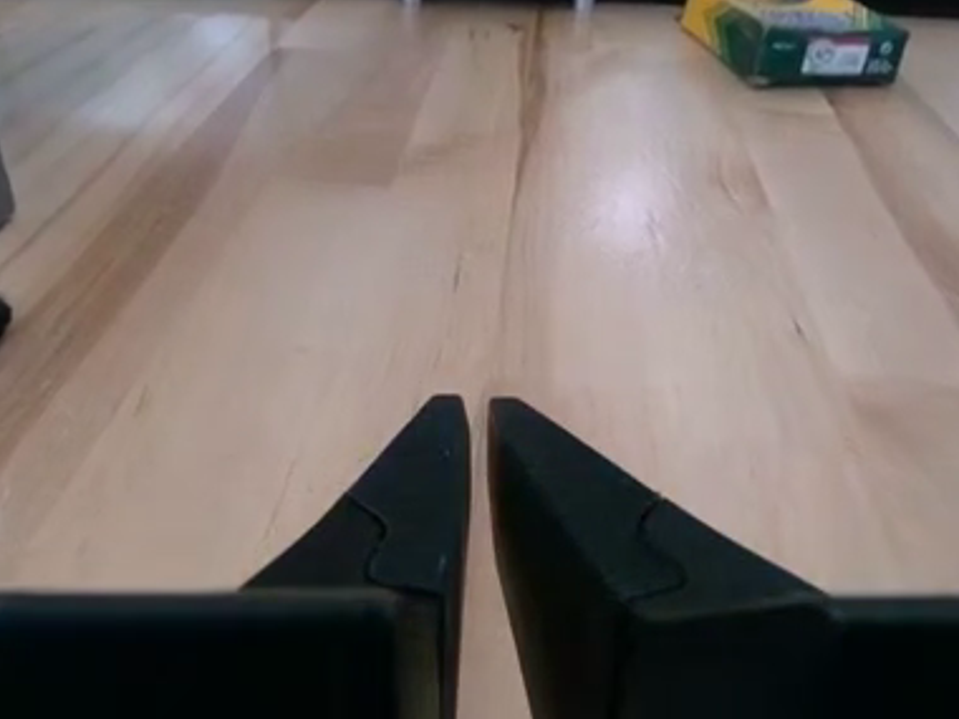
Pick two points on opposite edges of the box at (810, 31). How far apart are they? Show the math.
True span: about 10.9 cm
Endpoints: (684, 29), (906, 34)
Span in the image = sqrt((906 - 684)^2 + (34 - 29)^2) = 222 px
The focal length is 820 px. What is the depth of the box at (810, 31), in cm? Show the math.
Depth = focal length * true span / span in the image = 820 * 10.9 / 222 = 40.3 cm
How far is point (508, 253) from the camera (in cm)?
26.9
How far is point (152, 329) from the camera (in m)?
0.238
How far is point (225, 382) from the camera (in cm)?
21.9
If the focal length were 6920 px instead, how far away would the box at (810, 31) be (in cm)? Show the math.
Depth = focal length * true span / span in the image = 6920 * 10.9 / 222 = 339.8 cm
